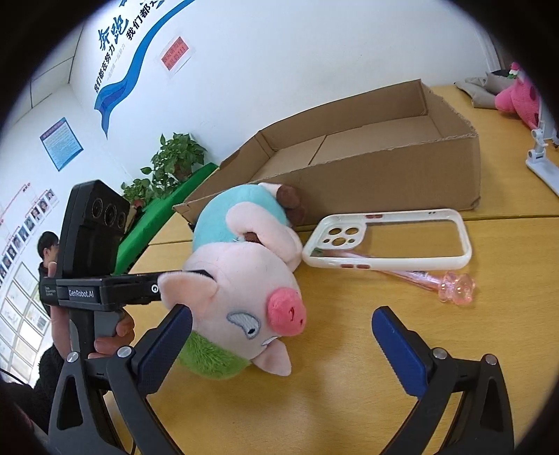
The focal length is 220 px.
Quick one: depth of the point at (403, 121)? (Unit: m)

I'd say 0.342 meters.

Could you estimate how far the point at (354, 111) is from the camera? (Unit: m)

Somewhere near 0.385 meters.

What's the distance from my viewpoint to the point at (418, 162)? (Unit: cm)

Looks like 14.9 centimeters.

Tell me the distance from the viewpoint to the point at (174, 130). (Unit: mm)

I'd say 1175 millimeters.

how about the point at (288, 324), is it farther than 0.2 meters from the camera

No

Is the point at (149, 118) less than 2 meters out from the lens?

Yes

